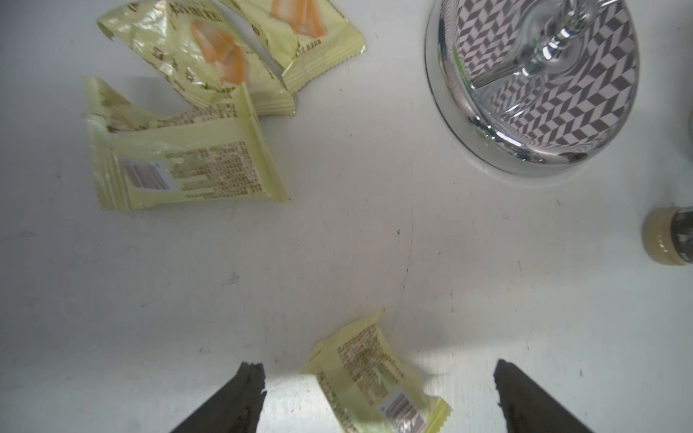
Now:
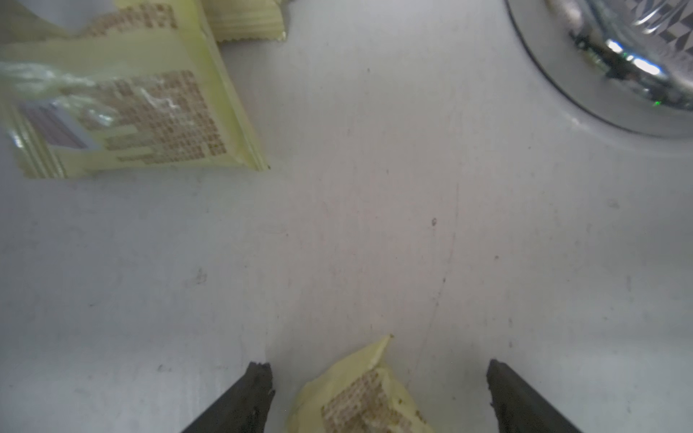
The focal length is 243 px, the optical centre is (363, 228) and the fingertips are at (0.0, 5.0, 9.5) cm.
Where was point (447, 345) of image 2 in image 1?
[411, 314]
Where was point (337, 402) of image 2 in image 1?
[349, 344]
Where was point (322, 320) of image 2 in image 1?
[325, 303]
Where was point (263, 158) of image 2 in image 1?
[285, 193]
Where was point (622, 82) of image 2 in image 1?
[501, 148]
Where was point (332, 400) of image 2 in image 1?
[345, 343]
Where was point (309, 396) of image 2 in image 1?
[325, 346]
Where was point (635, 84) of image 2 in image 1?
[509, 150]
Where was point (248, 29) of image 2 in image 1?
[273, 109]
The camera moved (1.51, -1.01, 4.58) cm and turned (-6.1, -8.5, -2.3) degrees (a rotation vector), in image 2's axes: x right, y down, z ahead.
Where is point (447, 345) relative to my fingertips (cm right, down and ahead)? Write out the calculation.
Same point in image 1: (411, 314)
Lens distortion: small
With the camera's turn undone = (411, 314) rotated by (6.1, 8.5, 2.3) degrees = (445, 291)
Shift in y = 291 - 345 = -54 px
Pixels from centre = 291 - 228 = 63 px
Depth = (focal length * move down - pixels from centre * move ahead) / shift = (243 * (-1.01) - 63 * 4.58) / (-54) = (-245.43 - 288.54) / (-54) = -533.97 / (-54) = 9.9 cm
Right of the camera ~ 3.4 cm
Down from the camera ~ 4.4 cm
From the fingertips = (right, down, depth) - fingertips = (3.4, 4.4, 9.9) - (0.0, 5.0, 9.5) = (3.4, -0.6, 0.4) cm
Between the fingers? maybe
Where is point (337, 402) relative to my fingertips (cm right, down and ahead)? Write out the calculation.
Same point in image 1: (349, 344)
Lens distortion: small
With the camera's turn undone = (349, 344) rotated by (6.1, 8.5, 2.3) degrees = (381, 314)
Shift in y = 314 - 402 = -88 px
Pixels from centre = 314 - 228 = 86 px
Depth = (focal length * move down - pixels from centre * move ahead) / shift = (243 * (-1.01) - 86 * 4.58) / (-88) = (-245.43 - 393.88) / (-88) = -639.31 / (-88) = 7.3 cm
Right of the camera ~ -0.8 cm
Down from the camera ~ 4.9 cm
From the fingertips = (right, down, depth) - fingertips = (-0.8, 4.9, 7.3) - (0.0, 5.0, 9.5) = (-0.8, -0.1, -2.2) cm
Between the fingers? maybe
